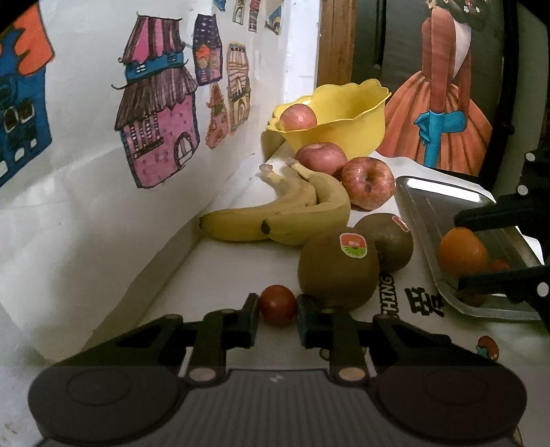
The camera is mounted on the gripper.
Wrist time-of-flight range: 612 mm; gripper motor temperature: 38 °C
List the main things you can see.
Fruit, bananas, a yellow bowl, a grey tray, a decorated panel, a black gripper
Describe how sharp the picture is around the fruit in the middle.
Fairly sharp
How far does the camera sit from the yellow bowl at pixel (358,127)? In metres, please.
Approximately 0.312 meters.
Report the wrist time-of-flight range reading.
612 mm
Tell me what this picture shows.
A black gripper is at a small round red item on a pale surface, with bananas, other fruit, a yellow bowl and a dark grey tray beyond it.
